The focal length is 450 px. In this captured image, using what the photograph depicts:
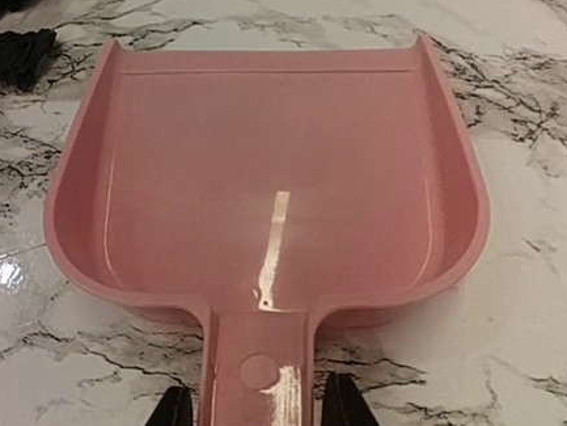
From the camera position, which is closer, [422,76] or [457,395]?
[457,395]

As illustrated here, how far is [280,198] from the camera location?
0.514 feet

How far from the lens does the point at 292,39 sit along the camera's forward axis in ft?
0.65

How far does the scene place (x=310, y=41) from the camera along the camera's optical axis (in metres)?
0.20

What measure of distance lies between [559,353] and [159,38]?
0.710 feet

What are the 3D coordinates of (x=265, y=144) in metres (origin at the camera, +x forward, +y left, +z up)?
(0.165, 0.007, 0.025)

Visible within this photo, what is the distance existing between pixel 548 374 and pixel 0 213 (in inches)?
8.48

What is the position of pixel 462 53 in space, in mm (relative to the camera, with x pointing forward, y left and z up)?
(195, -87, 74)

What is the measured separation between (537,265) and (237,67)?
0.14 meters

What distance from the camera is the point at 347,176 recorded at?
0.16 metres

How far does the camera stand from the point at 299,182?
15.9cm

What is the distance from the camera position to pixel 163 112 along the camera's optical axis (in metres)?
0.17

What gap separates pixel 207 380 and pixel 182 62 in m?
0.14

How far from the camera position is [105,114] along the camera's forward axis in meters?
0.16

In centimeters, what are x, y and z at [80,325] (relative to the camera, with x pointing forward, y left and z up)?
(14.1, 6.8, -4.0)

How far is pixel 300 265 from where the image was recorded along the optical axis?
14.7cm

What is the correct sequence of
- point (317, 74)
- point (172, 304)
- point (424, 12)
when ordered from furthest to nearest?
point (424, 12)
point (317, 74)
point (172, 304)

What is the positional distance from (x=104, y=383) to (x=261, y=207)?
0.262ft

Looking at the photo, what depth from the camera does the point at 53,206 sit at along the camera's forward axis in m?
0.12

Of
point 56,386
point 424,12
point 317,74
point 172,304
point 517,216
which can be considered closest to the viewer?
point 172,304

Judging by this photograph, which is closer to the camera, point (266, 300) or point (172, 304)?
point (172, 304)

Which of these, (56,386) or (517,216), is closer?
(56,386)

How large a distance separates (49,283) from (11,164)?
6.1 cm
